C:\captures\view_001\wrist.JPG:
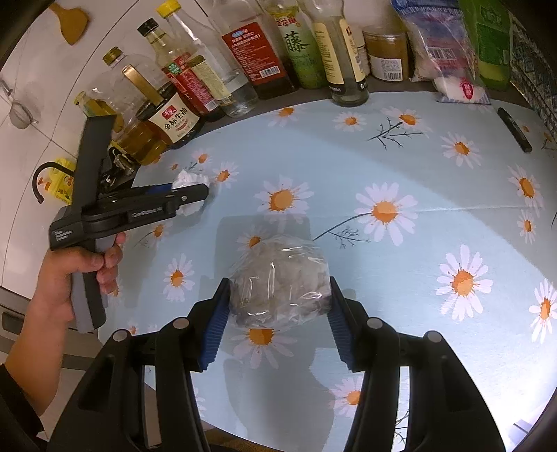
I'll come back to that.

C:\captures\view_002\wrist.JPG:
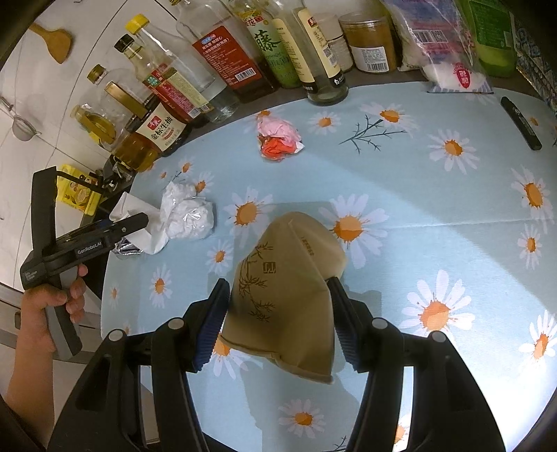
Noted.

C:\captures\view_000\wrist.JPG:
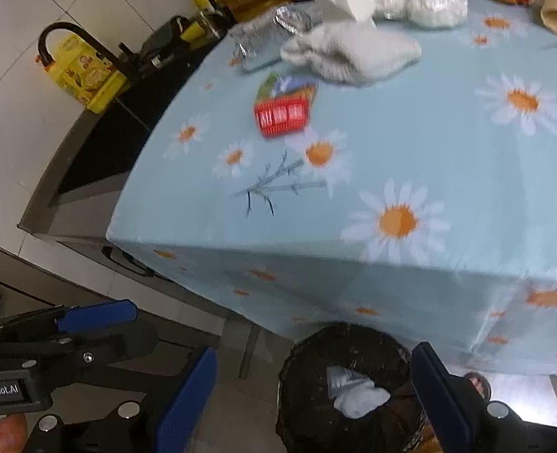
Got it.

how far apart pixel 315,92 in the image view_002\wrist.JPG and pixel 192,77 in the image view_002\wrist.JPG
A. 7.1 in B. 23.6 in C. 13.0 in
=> A. 7.1 in
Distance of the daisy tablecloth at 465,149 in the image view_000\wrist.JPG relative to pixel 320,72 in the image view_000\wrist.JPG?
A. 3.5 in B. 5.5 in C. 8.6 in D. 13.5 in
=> B. 5.5 in
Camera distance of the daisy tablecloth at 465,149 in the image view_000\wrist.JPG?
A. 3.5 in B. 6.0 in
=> B. 6.0 in
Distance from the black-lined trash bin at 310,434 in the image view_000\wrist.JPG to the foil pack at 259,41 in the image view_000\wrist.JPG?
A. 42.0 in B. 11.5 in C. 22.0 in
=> C. 22.0 in
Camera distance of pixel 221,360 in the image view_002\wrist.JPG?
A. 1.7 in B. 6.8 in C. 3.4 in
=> B. 6.8 in
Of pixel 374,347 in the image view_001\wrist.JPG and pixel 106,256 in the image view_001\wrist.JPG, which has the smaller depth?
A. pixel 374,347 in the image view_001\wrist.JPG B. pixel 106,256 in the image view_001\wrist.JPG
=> A. pixel 374,347 in the image view_001\wrist.JPG
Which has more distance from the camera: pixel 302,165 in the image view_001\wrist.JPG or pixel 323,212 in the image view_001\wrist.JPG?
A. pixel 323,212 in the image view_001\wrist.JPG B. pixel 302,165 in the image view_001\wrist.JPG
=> B. pixel 302,165 in the image view_001\wrist.JPG
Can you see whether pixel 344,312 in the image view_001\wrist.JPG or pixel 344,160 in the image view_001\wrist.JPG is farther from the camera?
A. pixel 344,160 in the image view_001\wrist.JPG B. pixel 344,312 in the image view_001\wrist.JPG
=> A. pixel 344,160 in the image view_001\wrist.JPG
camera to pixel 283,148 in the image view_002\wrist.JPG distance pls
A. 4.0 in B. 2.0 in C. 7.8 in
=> C. 7.8 in
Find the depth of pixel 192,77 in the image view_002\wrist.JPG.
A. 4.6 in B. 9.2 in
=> B. 9.2 in
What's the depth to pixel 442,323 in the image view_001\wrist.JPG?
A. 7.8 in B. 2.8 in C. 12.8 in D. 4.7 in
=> D. 4.7 in
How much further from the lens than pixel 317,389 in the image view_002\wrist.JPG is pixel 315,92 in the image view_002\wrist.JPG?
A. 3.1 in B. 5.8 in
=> A. 3.1 in
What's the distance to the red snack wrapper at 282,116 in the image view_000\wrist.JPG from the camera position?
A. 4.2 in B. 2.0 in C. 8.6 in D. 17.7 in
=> C. 8.6 in
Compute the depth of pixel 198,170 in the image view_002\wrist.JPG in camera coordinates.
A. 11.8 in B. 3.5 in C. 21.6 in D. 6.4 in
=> A. 11.8 in
